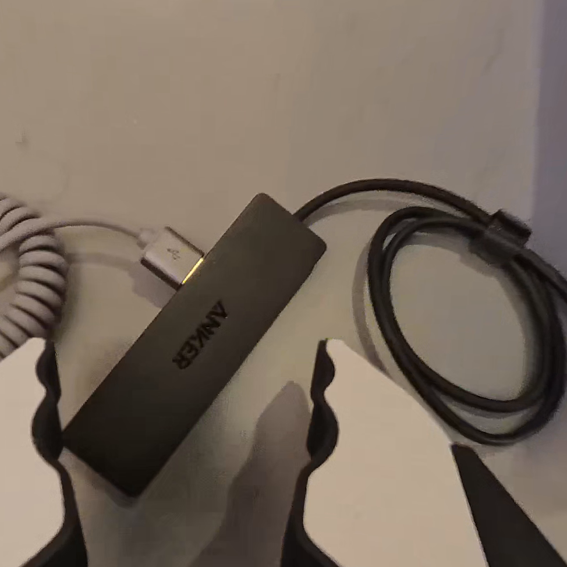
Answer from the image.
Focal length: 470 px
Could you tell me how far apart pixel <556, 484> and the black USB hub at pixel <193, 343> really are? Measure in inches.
5.0 in
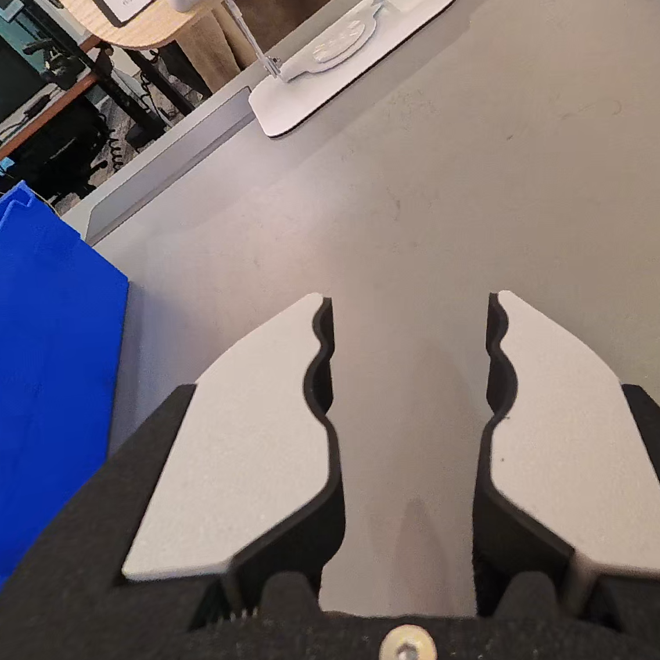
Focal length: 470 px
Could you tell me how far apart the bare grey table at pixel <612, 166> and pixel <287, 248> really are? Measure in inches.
8.3 in
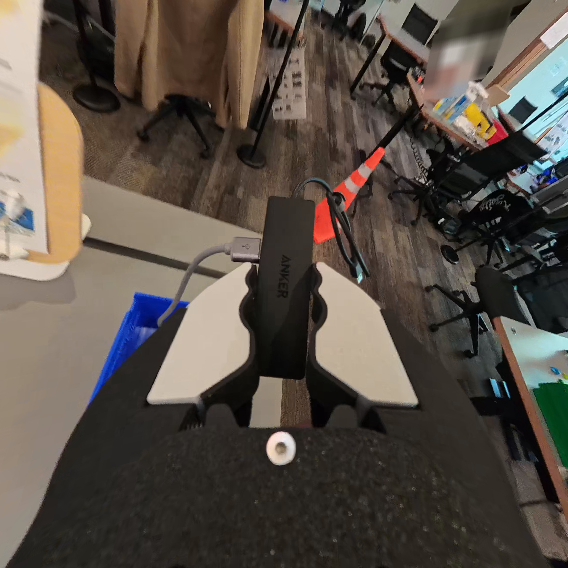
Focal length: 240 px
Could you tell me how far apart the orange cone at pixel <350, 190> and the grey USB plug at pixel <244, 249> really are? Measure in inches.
63.8 in
